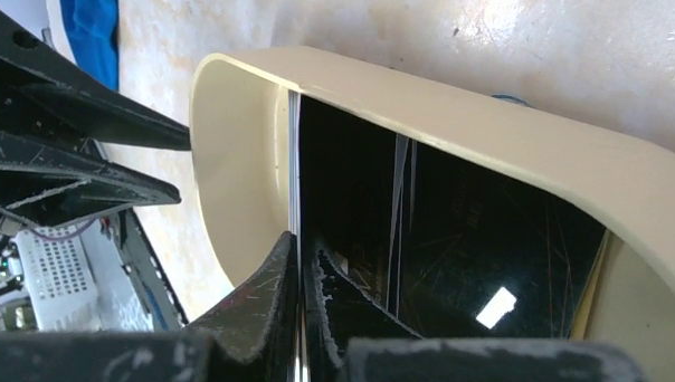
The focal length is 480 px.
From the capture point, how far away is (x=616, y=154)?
8.7 centimetres

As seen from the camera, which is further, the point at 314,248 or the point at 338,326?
the point at 314,248

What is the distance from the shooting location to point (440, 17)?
13.9 cm

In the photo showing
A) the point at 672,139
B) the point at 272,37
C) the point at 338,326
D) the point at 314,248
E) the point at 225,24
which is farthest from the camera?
the point at 225,24

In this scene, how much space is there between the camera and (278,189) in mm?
227

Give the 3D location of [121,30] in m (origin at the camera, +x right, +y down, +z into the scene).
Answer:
(-0.185, -0.137, 0.399)

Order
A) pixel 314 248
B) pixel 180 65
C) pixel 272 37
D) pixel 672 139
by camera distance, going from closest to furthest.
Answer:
pixel 672 139
pixel 314 248
pixel 272 37
pixel 180 65

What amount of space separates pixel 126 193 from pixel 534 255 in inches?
6.23

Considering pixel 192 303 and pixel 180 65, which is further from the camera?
pixel 192 303

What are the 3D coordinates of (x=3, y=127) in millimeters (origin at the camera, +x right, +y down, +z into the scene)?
(-149, -28, 206)

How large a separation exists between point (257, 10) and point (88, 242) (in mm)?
780

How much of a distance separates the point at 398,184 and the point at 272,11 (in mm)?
103

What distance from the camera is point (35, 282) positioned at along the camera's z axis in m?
0.824

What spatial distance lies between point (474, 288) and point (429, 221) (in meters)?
0.024

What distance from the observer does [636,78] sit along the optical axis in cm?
10.4

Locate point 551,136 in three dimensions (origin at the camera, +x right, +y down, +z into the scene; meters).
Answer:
(0.041, -0.010, 0.094)

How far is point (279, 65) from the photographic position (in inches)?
5.52

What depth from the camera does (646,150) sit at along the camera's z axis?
91 millimetres

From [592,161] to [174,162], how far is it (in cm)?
32.9

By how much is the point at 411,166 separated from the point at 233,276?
0.096 m

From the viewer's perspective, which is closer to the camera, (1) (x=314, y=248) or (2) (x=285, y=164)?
(1) (x=314, y=248)

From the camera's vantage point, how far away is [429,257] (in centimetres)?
15.7

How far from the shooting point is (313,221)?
5.88 inches
